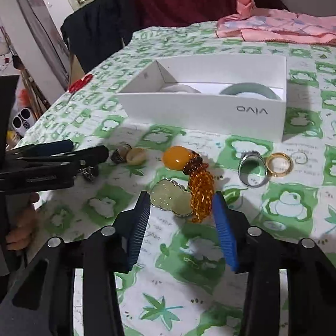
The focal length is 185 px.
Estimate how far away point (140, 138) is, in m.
0.209
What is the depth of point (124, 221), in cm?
8.1
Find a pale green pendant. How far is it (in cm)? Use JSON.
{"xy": [167, 197], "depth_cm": 14.7}
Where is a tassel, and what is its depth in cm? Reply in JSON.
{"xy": [200, 191], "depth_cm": 12.8}
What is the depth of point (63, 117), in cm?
34.1
